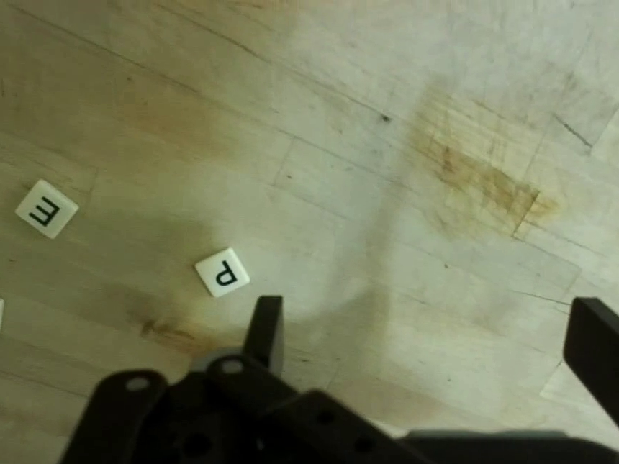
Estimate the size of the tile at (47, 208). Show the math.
True span ≈ 2.0 cm
Endpoints: (34, 227), (60, 191)
Span in the image = √((60 - 34)² + (227 - 191)²) = 44 px
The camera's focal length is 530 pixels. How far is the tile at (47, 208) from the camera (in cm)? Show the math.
Depth = focal length × true span / span in the image = 530 × 2.0 / 44 = 24.1 cm
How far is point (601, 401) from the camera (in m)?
0.141
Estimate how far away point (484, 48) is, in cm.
21.2
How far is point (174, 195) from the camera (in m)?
0.227
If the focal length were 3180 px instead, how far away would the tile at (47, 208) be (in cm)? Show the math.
Depth = focal length × true span / span in the image = 3180 × 2.0 / 44 = 144.5 cm
